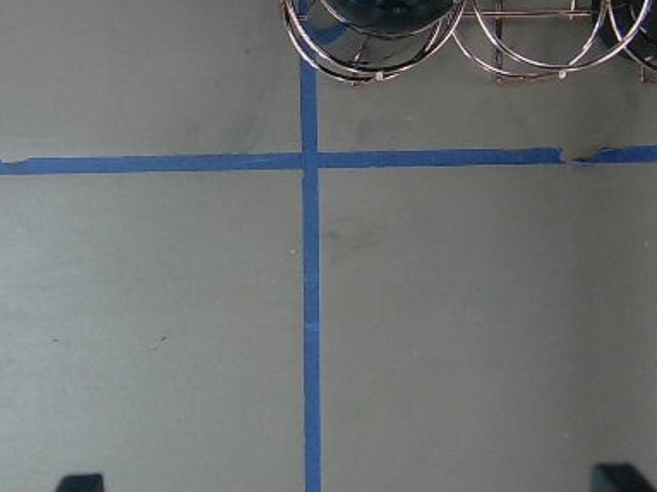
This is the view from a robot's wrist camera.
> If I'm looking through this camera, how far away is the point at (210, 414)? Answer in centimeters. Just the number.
50.5
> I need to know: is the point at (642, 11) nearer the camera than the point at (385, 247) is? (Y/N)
Y
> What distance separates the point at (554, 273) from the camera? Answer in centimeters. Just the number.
50.1
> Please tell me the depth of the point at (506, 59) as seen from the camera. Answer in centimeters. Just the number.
48.2
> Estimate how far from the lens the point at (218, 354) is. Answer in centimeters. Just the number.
49.9
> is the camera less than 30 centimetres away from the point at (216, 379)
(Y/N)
N
